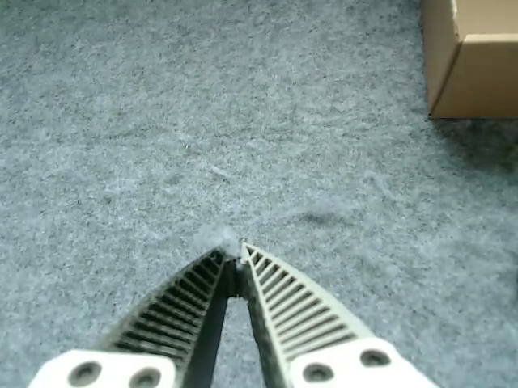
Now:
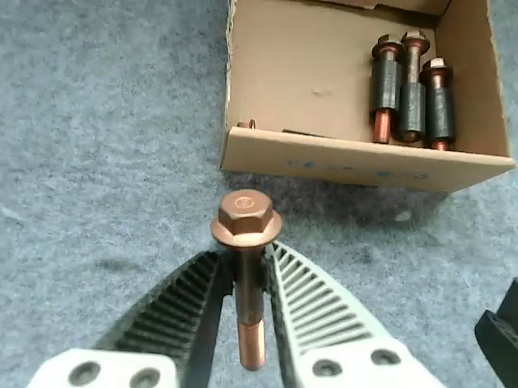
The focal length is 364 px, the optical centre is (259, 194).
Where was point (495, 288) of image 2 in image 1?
out of view
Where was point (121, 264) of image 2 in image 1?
[325, 218]
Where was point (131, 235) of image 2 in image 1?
[334, 189]
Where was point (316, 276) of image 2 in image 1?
on the gripper
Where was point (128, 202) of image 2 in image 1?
[328, 157]
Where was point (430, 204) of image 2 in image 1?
out of view
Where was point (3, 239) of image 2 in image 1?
[212, 195]
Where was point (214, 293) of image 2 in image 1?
on the gripper
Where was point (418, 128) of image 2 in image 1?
out of view
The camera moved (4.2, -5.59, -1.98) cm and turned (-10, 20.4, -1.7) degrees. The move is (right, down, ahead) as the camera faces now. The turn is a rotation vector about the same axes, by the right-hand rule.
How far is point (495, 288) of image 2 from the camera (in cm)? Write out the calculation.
In image 1: out of view, so can't triangulate
Estimated depth ~ 22.5 cm
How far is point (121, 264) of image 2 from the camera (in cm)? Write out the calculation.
In image 1: (325, 218)
Lens distortion: small
Without the rotation = (325, 218) rotated by (10, -20.4, 1.7) degrees = (194, 154)
Parallax in y = 154 - 264 = -110 px
Pixels from centre = 154 - 194 = -40 px
Depth = (focal length * move down - pixels from centre * move ahead) / parallax = (364 * (-5.59) - (-40) * (-1.98)) / (-110) = (-2034.76 - 79.2) / (-110) = -2113.96 / (-110) = 19.2 cm
